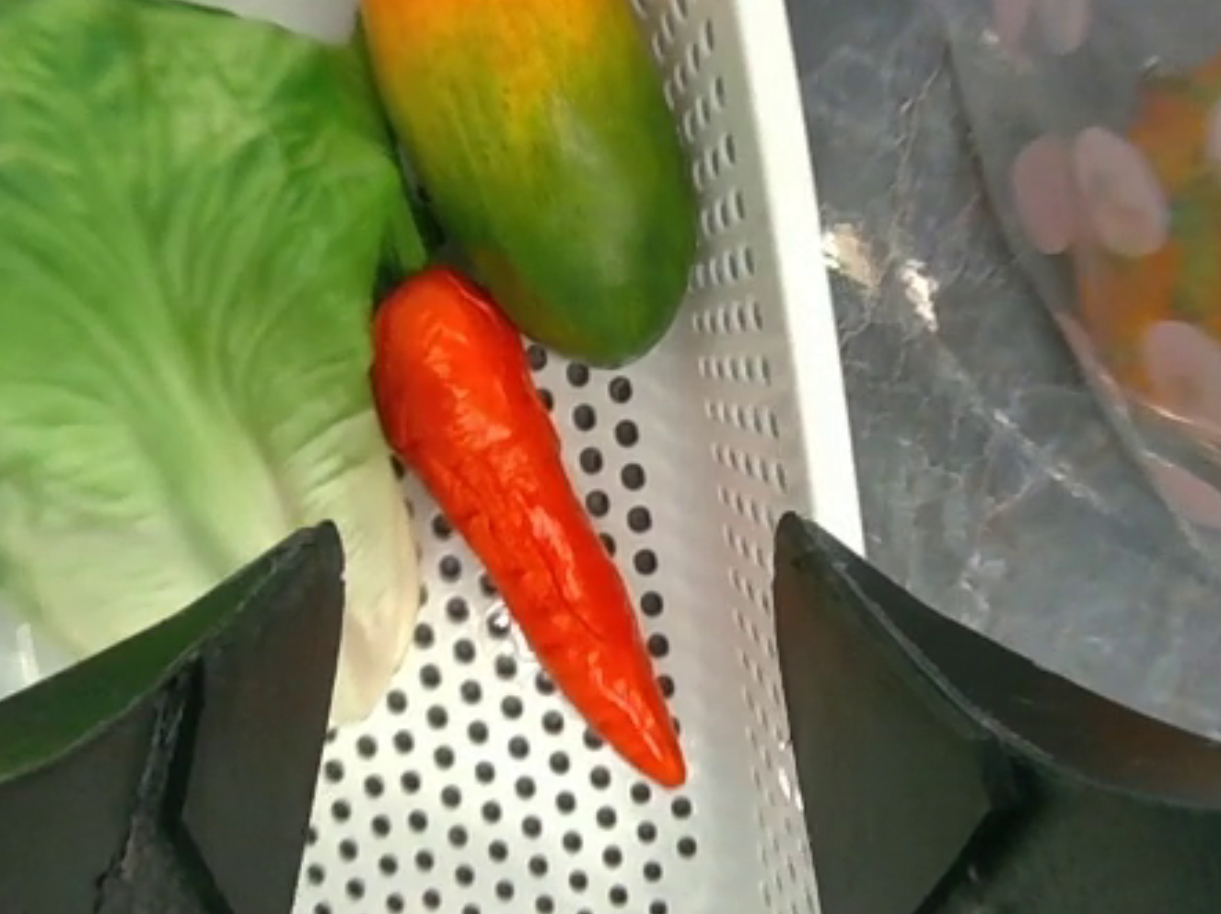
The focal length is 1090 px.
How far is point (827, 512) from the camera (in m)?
0.210
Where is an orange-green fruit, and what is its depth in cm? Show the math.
Pixel: (520, 92)
Endpoints: (410, 162), (654, 45)
Size in the image = sqrt((654 - 410)^2 + (162 - 45)^2) = 271 px
Physical size ≈ 5.9 cm
Depth = focal length * physical size / size in the image = 1090 * 5.9 / 271 = 23.7 cm
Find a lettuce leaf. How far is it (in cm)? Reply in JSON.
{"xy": [84, 354], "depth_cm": 20.4}
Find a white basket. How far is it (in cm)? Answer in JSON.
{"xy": [470, 851], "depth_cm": 30.7}
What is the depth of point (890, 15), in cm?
28.4
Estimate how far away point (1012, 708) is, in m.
0.085
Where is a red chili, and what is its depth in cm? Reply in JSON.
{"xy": [512, 506], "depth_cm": 26.3}
